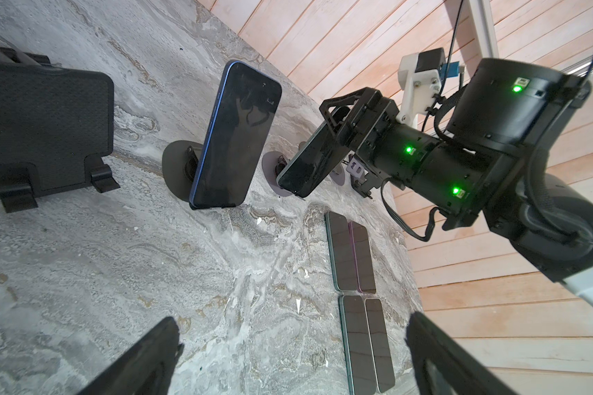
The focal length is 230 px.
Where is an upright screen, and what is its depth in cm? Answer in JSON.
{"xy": [236, 131], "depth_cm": 23.7}
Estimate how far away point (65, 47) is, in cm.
23.7
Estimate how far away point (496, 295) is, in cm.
62.1
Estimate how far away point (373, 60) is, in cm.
56.3
